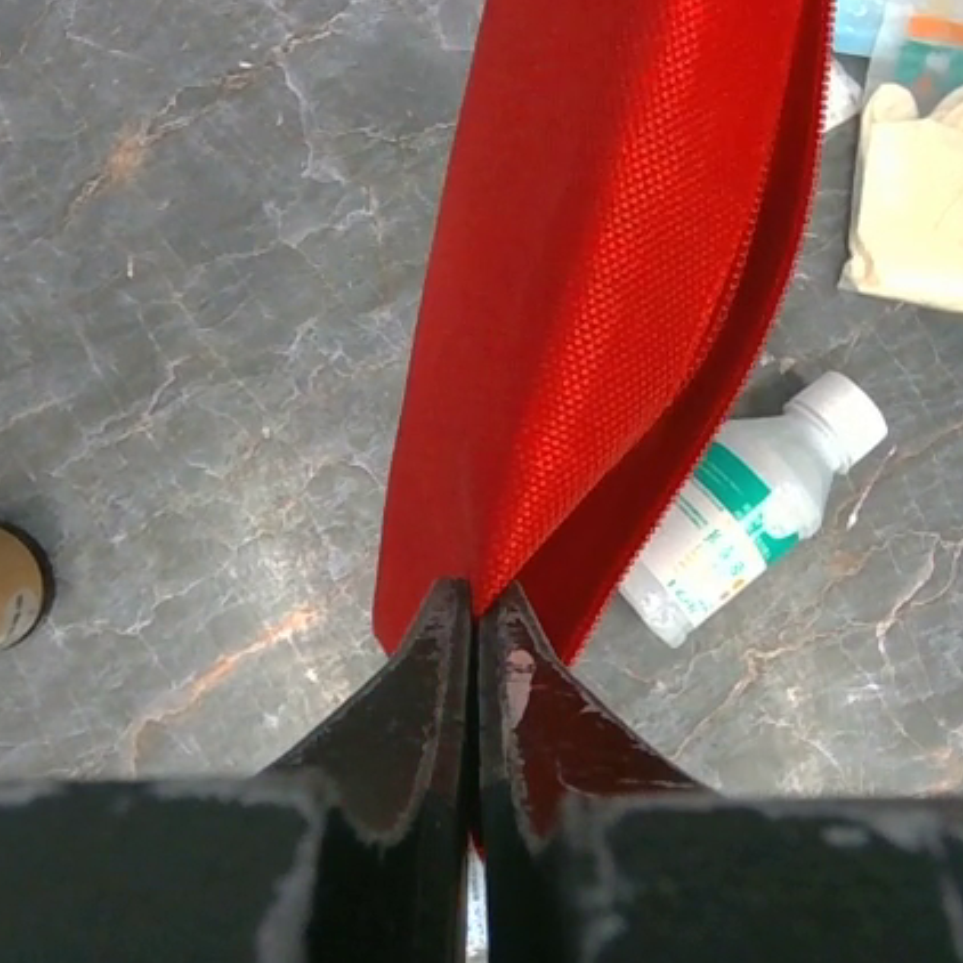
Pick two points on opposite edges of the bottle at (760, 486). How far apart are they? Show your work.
Actual size ≈ 10.0 cm
Edge pixels: (637, 611), (859, 388)
Size in the image = sqrt((859 - 637)^2 + (611 - 388)^2) = 315 px
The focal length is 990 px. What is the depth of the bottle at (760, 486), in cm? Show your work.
Depth = focal length * actual size / size in the image = 990 * 10.0 / 315 = 31.4 cm
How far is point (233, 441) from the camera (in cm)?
33.9
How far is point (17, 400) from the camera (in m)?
0.335
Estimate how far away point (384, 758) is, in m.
0.081
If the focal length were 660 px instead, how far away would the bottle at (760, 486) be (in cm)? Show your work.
Depth = focal length * actual size / size in the image = 660 * 10.0 / 315 = 21.0 cm
